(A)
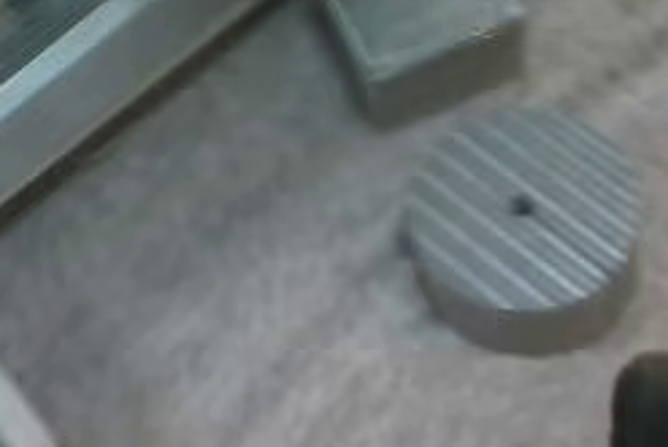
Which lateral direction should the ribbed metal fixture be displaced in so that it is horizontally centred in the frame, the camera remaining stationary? Left
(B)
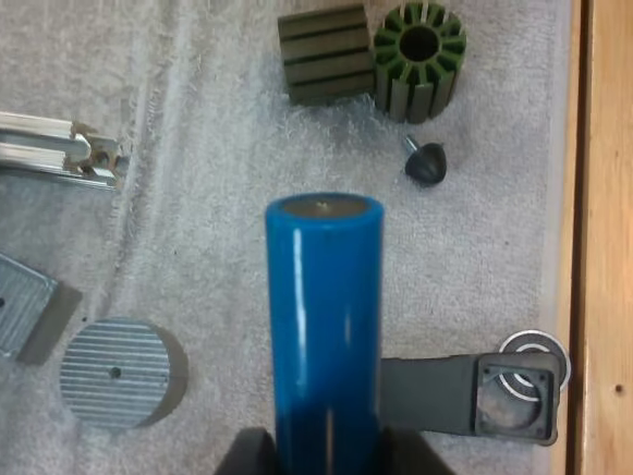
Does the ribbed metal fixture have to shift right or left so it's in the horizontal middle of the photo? Right
